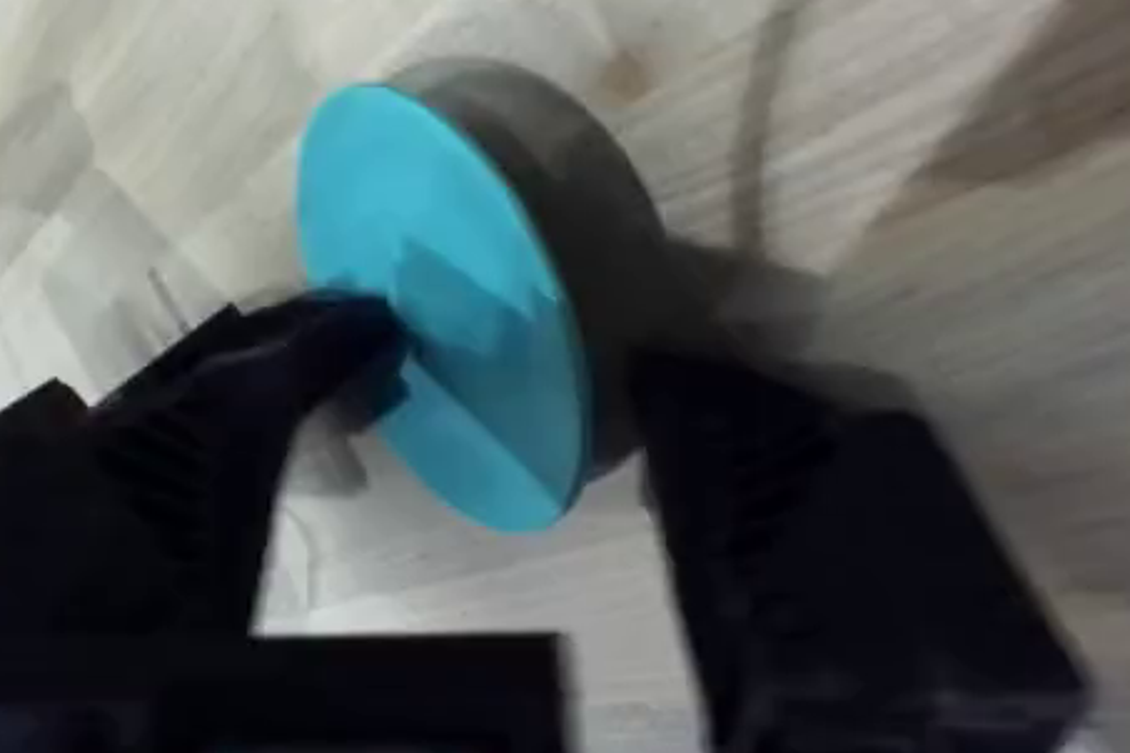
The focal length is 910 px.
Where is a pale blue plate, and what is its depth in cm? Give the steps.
Pixel: (415, 228)
Edges: (348, 87), (547, 525)
Size in pixels = sqrt((547 - 348)^2 + (525 - 87)^2) = 481 px
Real size: about 11.0 cm
Distance from the camera = focal length * real size / size in pixels = 910 * 11.0 / 481 = 20.8 cm
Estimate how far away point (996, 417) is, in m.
0.167
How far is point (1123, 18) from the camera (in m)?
0.139
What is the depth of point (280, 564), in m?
0.338
